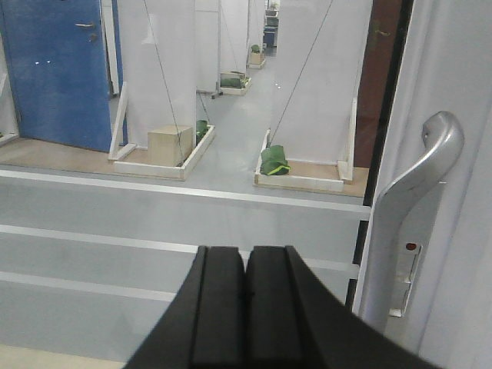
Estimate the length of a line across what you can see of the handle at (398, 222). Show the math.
Real span ≈ 19.5 cm
Endpoints: (360, 312), (446, 112)
Span in the image = sqrt((446 - 360)^2 + (312 - 112)^2) = 218 px
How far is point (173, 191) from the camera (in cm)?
38.3
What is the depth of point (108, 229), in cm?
40.3
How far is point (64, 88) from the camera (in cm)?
40.4
